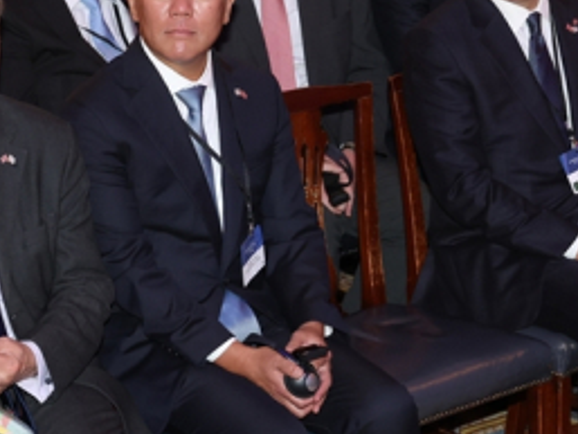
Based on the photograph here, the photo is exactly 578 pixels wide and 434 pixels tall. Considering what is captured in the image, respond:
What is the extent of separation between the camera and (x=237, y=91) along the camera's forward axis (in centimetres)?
308

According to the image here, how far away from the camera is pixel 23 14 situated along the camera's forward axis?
12.3 feet

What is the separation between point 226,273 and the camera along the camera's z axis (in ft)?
10.1

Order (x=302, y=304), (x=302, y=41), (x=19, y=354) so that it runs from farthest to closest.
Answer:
(x=302, y=41) > (x=302, y=304) > (x=19, y=354)

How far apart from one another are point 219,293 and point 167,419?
0.95 feet

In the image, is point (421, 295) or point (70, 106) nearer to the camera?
point (70, 106)

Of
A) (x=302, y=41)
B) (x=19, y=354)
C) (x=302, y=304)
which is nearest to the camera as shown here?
(x=19, y=354)

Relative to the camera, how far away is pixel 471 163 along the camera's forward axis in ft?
11.1

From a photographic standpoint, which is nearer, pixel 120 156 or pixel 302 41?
pixel 120 156

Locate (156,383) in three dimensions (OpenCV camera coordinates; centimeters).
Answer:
(-25, 31, 287)

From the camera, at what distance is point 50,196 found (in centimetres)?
273

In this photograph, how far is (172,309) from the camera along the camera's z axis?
2888 millimetres

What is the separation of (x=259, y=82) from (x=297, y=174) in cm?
20

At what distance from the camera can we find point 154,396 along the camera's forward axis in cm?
287

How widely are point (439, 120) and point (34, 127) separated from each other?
1.01m

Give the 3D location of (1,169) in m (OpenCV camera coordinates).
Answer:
(-0.51, -0.08, 2.69)

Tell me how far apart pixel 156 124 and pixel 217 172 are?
17cm

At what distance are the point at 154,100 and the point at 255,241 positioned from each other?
36 centimetres

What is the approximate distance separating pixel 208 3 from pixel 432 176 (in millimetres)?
745

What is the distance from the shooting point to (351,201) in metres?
3.60

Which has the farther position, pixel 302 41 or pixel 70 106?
pixel 302 41

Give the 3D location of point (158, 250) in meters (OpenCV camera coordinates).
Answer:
(-0.25, 0.07, 2.98)

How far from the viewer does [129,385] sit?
289 centimetres
